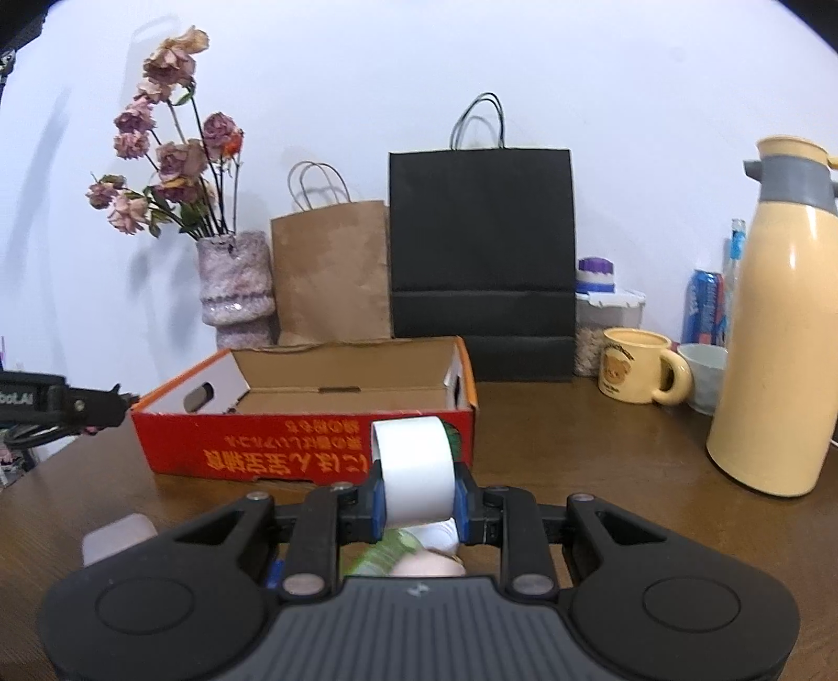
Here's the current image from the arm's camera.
### Please estimate how far the white tape roll near (x=411, y=448) lies from the brown bag near (x=330, y=254). Tell me briefly.
About 52.2 cm, straight-line.

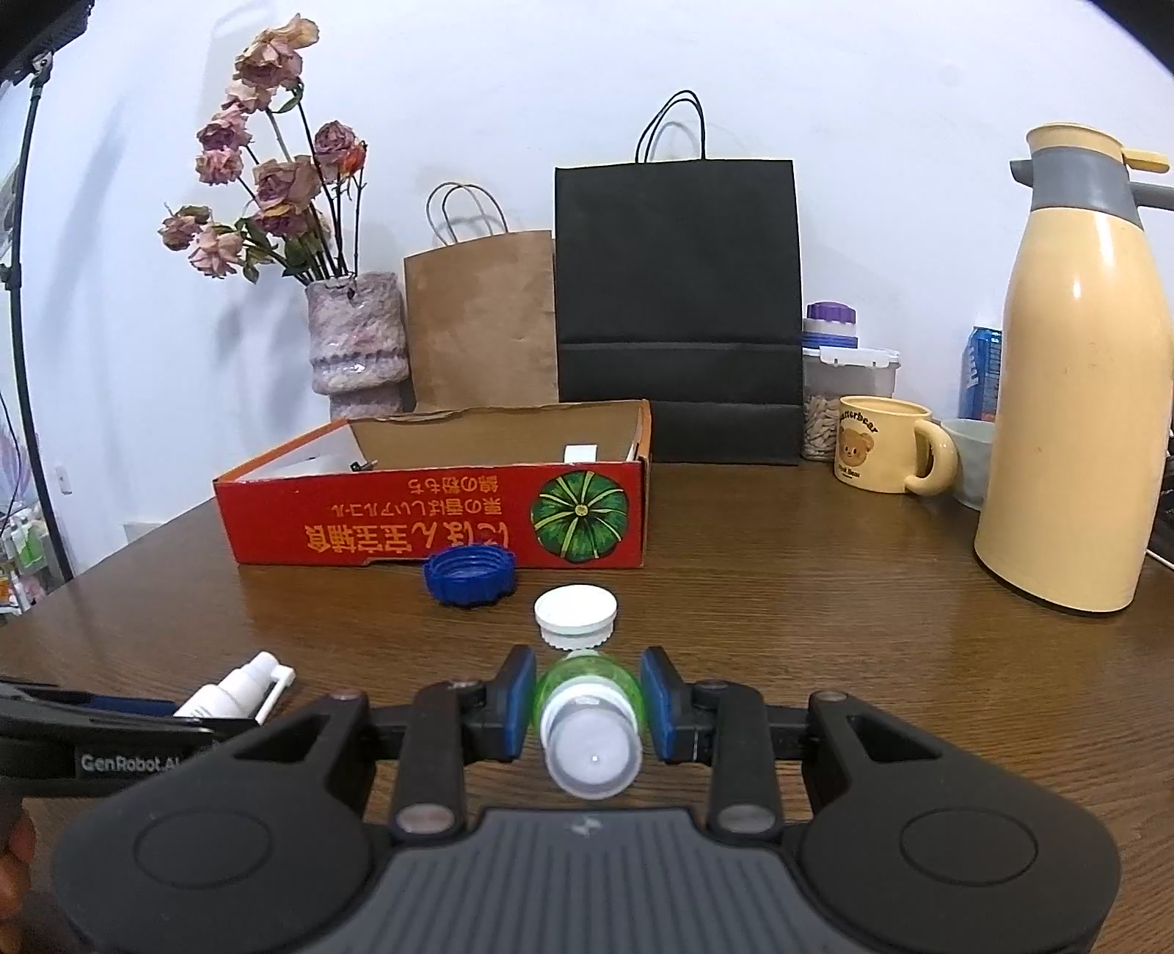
### Please estimate how far the red box near (x=478, y=475) lies from the white lid near (x=833, y=356). Tell me briefly.
About 39.0 cm, straight-line.

